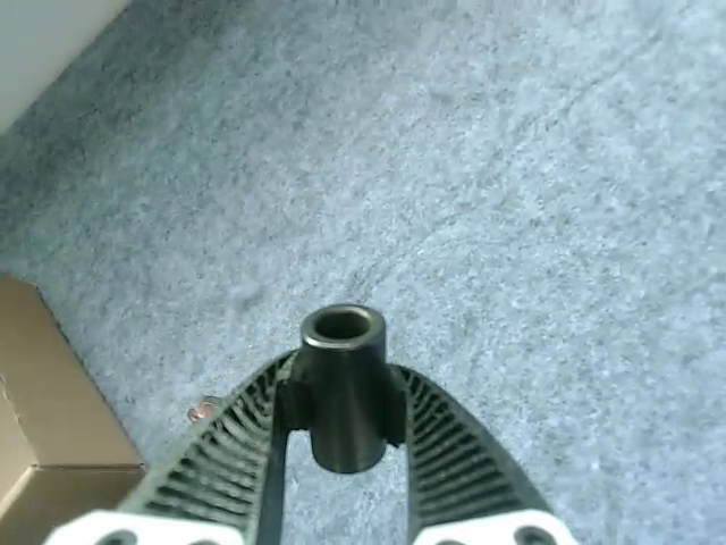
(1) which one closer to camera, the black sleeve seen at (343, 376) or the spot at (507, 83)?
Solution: The black sleeve seen at (343, 376)
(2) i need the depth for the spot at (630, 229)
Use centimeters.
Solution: About 18.3 centimetres
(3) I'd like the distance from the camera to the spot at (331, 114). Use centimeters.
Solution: About 25.6 centimetres
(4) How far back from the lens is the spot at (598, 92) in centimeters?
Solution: About 20.6 centimetres
